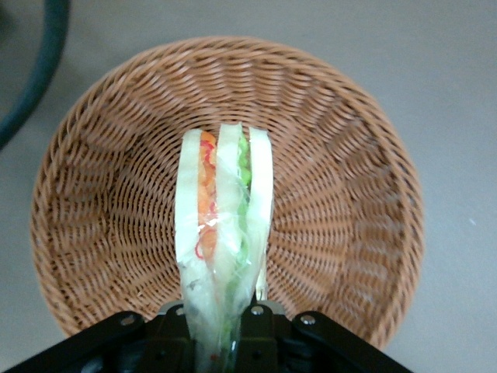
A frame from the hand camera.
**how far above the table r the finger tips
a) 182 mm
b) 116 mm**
b

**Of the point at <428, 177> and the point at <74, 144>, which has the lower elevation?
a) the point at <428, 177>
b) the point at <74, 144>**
a

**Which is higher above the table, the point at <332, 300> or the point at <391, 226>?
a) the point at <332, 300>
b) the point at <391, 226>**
b

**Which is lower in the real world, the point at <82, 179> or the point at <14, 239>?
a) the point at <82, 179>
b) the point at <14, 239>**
b

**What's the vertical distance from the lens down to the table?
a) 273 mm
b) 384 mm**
a

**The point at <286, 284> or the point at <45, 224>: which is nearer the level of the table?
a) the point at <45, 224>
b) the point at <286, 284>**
b

